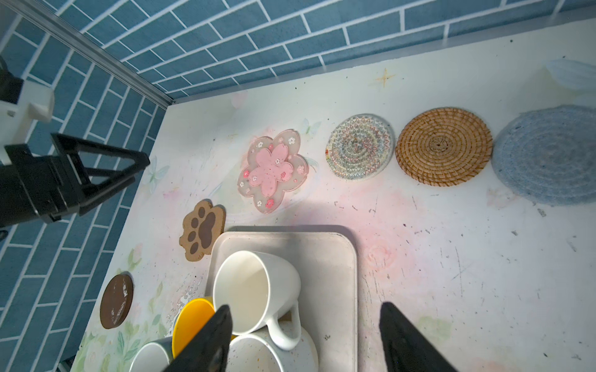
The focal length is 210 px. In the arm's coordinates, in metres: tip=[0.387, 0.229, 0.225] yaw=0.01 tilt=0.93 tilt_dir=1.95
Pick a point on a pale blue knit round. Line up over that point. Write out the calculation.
Pale blue knit round: at (548, 157)
Going straight down, the gripper lands at: (373, 293)
Error right in the picture ≈ 0.203 m
Error up in the picture ≈ 0.130 m
Picture right, in the arm's axes = (cos(yaw), sin(yaw)) = (cos(0.01), sin(0.01)) = (1.000, 0.010)
Picture up, in the arm's axes = (-sin(yaw), cos(yaw)) = (-0.010, 1.000)
Move = error right × picture right + error up × picture up = 0.203 × (1.000, 0.010) + 0.130 × (-0.010, 1.000) = (0.202, 0.132) m
Target = tip + move = (0.387, 0.229) + (0.202, 0.132) = (0.589, 0.361) m
Length of the move = √(0.202² + 0.132²) = 0.241 m
Lined up before the move (within 0.02 m)? 0.241 ≥ 0.02, so no
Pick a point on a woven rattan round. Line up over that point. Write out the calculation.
Woven rattan round: at (443, 146)
Going straight down, the gripper lands at: (373, 293)
Error right in the picture ≈ 0.114 m
Error up in the picture ≈ 0.170 m
Picture right, in the arm's axes = (cos(yaw), sin(yaw)) = (cos(0.01), sin(0.01)) = (1.000, 0.010)
Picture up, in the arm's axes = (-sin(yaw), cos(yaw)) = (-0.010, 1.000)
Move = error right × picture right + error up × picture up = 0.114 × (1.000, 0.010) + 0.170 × (-0.010, 1.000) = (0.112, 0.171) m
Target = tip + move = (0.387, 0.229) + (0.112, 0.171) = (0.499, 0.400) m
Length of the move = √(0.112² + 0.171²) = 0.204 m
Lined up before the move (within 0.02 m)? 0.204 ≥ 0.02, so no
